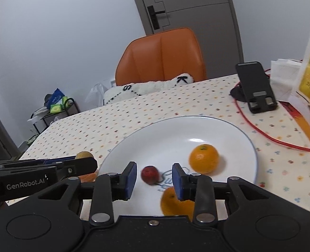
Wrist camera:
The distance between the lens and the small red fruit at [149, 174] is 22.8 centimeters.
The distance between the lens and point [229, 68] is 162.6 centimeters.
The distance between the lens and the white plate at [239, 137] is 21.5 centimeters.
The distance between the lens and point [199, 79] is 65.3 centimeters.
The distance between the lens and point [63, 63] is 168.1 centimeters.
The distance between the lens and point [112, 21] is 145.3 centimeters.
